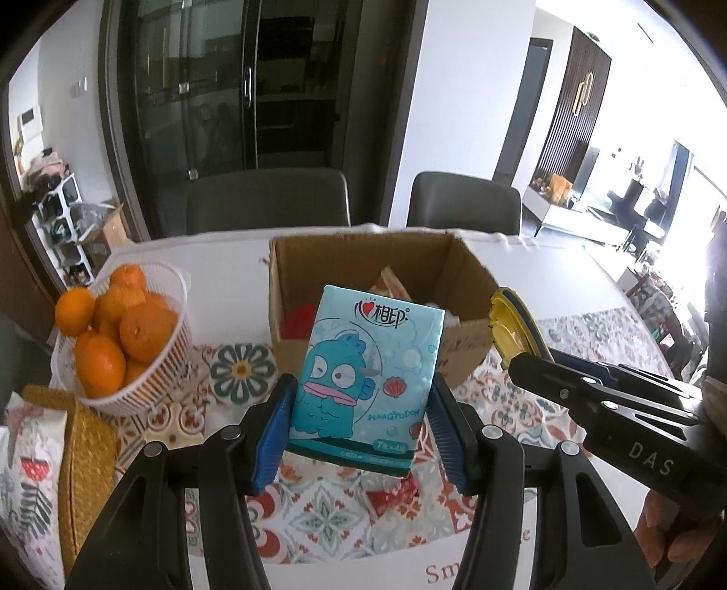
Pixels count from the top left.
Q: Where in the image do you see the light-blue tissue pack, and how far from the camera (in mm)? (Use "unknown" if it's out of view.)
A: (365,378), 102 mm
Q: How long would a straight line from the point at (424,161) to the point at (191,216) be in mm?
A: 1189
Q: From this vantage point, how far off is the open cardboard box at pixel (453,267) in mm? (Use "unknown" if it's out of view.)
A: 355
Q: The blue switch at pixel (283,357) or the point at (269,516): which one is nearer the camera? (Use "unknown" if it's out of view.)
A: unknown
